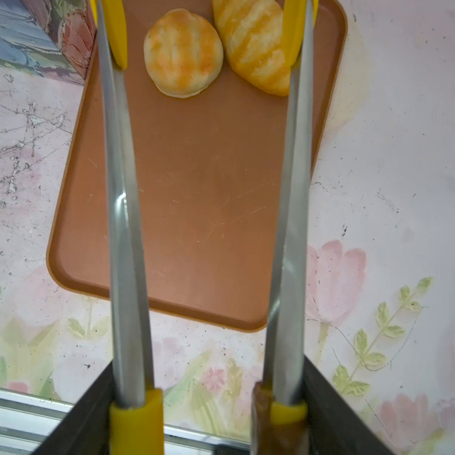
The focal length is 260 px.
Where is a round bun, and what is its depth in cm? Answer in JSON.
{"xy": [182, 43], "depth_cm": 24.4}
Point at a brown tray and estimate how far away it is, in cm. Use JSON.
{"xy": [210, 139], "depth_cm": 29.7}
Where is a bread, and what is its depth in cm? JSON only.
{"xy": [248, 21], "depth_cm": 25.3}
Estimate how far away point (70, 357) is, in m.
0.30
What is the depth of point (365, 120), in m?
0.32
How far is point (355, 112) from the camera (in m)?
0.32
